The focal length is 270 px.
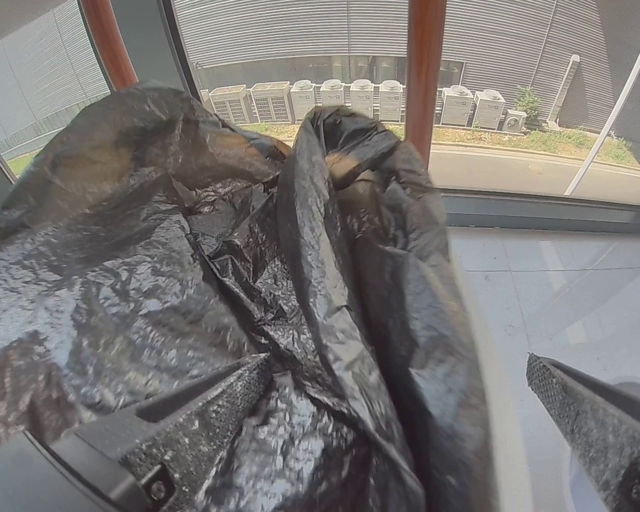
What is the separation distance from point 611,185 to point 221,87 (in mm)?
1137

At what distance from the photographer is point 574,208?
55.8 centimetres

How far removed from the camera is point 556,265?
21.08 inches

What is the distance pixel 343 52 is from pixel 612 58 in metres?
0.596

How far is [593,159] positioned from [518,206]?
265mm

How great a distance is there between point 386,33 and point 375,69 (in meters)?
0.078

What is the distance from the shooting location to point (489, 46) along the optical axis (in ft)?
1.167

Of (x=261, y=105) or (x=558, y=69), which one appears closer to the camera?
(x=558, y=69)

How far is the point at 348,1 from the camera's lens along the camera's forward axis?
367mm

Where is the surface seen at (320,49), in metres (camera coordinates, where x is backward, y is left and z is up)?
(-0.456, 0.019, 0.408)

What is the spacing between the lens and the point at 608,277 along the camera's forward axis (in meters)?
0.474

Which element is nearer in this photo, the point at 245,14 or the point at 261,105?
the point at 245,14

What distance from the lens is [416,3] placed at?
126 mm

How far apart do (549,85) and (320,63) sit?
50.2 cm

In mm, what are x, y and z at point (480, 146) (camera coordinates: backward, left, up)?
(-542, -380, 268)

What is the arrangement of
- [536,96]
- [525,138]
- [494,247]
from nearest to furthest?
[536,96], [525,138], [494,247]

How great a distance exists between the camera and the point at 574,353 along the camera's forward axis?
415mm

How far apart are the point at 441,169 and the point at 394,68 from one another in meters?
0.291

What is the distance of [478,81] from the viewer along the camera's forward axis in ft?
1.379

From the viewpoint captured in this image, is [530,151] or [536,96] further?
[530,151]

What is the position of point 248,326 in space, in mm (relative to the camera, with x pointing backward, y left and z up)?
(-124, 33, -32)

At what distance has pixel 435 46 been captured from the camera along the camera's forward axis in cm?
14.8

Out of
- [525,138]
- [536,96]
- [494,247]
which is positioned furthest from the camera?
[494,247]
